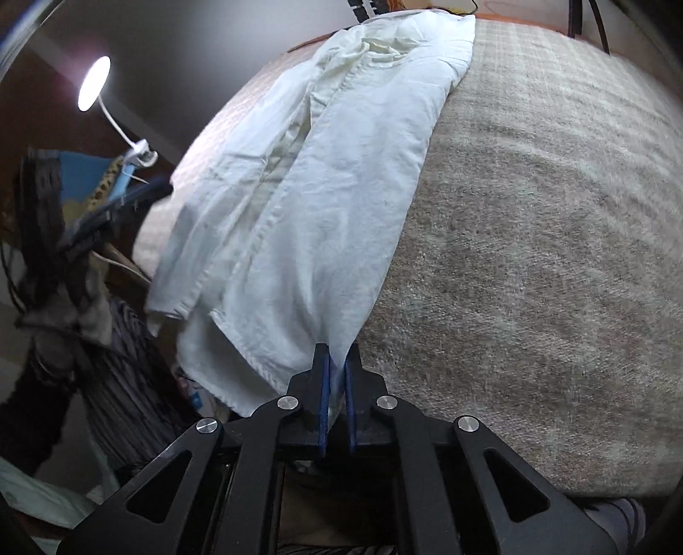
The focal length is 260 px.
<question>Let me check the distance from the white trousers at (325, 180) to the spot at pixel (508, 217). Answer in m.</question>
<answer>~0.110 m.</answer>
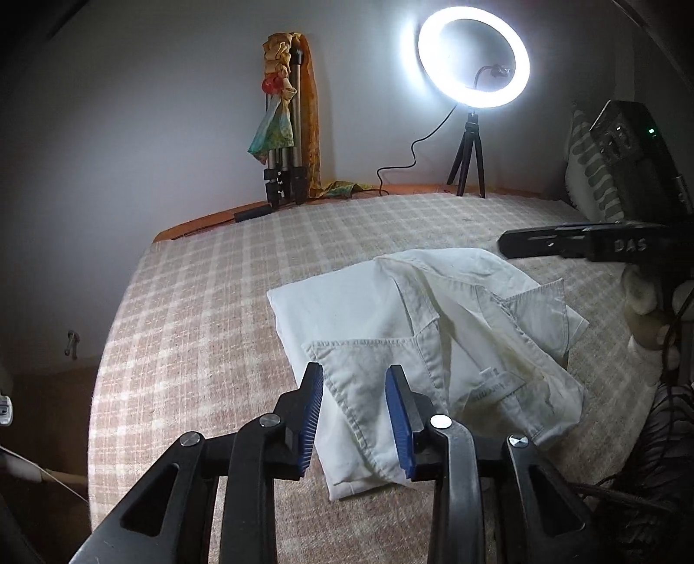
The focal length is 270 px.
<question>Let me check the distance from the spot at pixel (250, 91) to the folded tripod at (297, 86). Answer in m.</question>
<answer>~0.092 m.</answer>
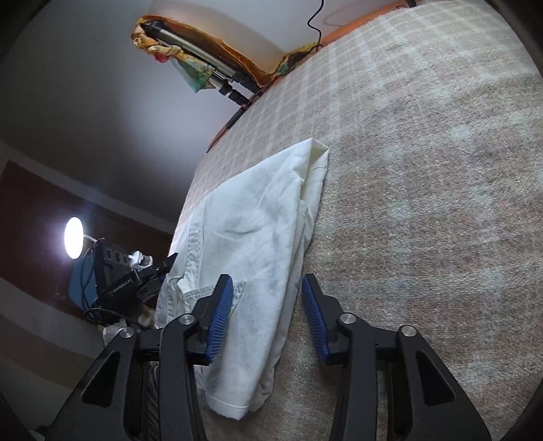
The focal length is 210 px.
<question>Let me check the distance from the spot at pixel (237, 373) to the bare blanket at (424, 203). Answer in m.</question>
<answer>~0.135 m.</answer>
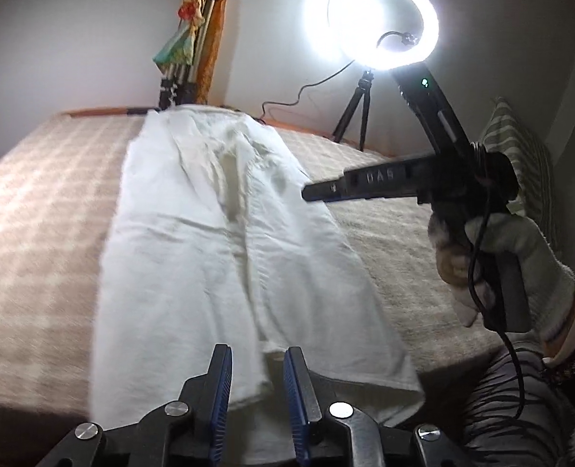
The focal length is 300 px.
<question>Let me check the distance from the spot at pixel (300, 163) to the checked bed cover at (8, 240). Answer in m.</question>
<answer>~0.421 m.</answer>
